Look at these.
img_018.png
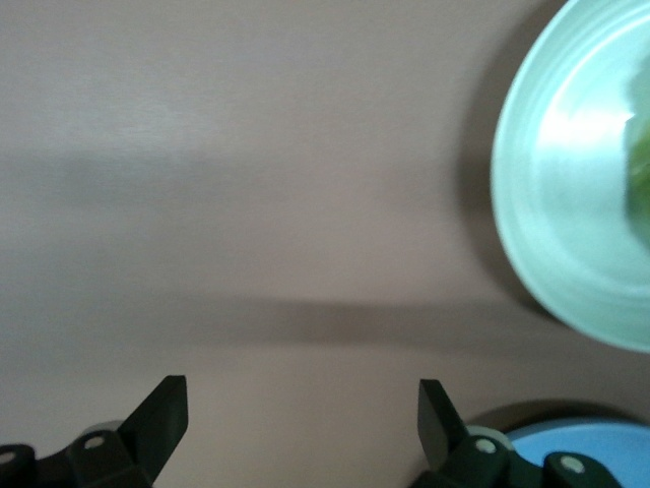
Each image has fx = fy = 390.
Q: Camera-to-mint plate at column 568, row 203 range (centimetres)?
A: 20.2 cm
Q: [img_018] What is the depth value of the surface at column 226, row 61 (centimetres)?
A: 20.6 cm
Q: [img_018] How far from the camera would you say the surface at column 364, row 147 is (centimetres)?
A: 21.1 cm
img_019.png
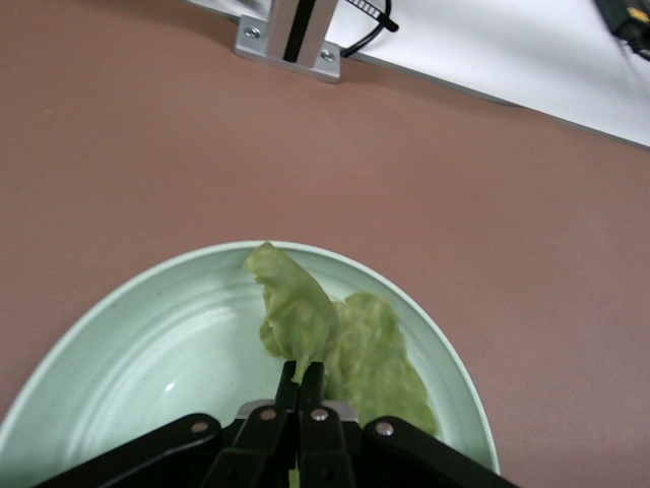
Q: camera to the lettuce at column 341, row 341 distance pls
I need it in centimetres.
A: 18.2 cm
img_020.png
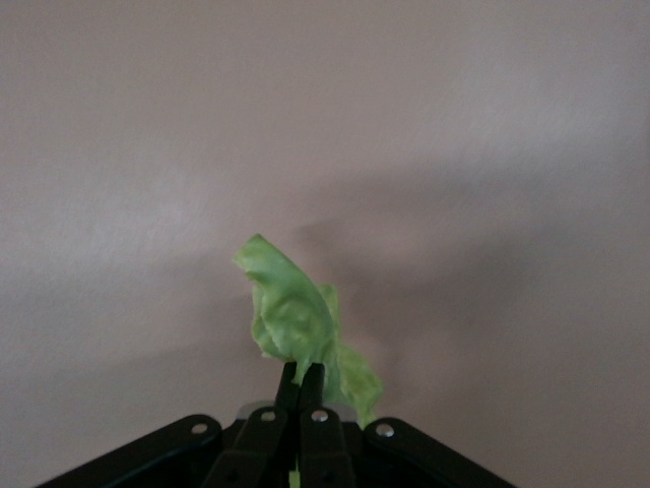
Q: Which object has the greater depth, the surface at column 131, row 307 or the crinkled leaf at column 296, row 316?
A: the surface at column 131, row 307
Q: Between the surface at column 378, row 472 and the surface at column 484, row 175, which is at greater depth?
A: the surface at column 484, row 175
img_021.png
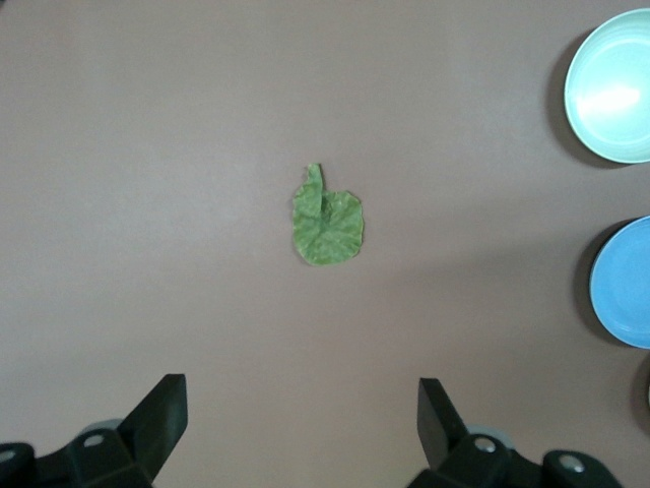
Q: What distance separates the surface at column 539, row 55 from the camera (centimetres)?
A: 54.6 cm
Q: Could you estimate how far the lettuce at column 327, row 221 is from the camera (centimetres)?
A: 57.3 cm
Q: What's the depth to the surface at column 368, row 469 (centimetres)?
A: 59.8 cm
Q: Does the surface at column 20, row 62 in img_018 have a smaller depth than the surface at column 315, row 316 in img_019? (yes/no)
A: no
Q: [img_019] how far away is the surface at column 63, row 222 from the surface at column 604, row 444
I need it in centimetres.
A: 33.3 cm
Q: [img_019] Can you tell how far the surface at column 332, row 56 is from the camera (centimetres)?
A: 31.9 cm
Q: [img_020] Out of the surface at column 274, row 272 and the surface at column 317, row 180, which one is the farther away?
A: the surface at column 317, row 180
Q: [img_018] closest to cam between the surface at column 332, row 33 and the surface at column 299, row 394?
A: the surface at column 332, row 33
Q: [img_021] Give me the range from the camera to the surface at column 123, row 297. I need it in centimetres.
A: 58.3 cm
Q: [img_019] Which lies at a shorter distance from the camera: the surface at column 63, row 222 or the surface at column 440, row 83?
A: the surface at column 63, row 222
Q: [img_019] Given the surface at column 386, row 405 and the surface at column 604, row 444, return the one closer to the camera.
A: the surface at column 386, row 405
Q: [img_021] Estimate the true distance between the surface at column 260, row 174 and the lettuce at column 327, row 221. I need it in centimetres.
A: 11.8 cm
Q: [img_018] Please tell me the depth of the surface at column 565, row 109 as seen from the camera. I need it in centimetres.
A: 19.3 cm
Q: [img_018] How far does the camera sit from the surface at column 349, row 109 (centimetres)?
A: 20.7 cm
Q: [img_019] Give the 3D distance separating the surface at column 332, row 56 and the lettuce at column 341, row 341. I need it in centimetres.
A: 24.2 cm
